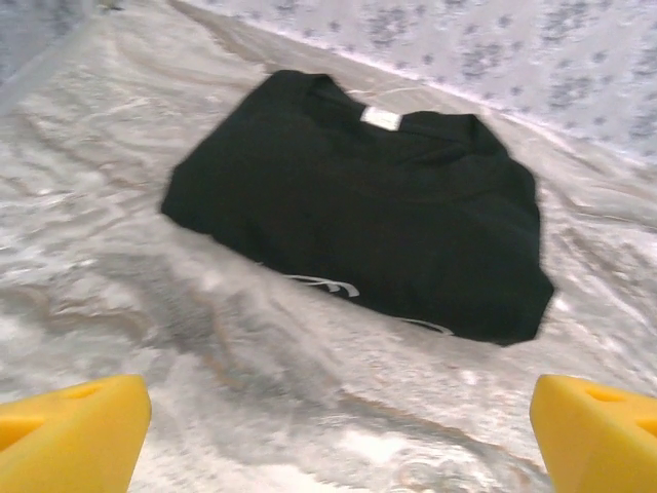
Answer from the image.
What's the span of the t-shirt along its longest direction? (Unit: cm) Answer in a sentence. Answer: It comes to about 23.2 centimetres.
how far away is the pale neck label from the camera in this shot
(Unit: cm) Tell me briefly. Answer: Depth: 31.2 centimetres.
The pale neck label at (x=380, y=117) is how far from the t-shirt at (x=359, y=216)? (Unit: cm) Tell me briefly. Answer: Roughly 9.7 centimetres in a straight line.
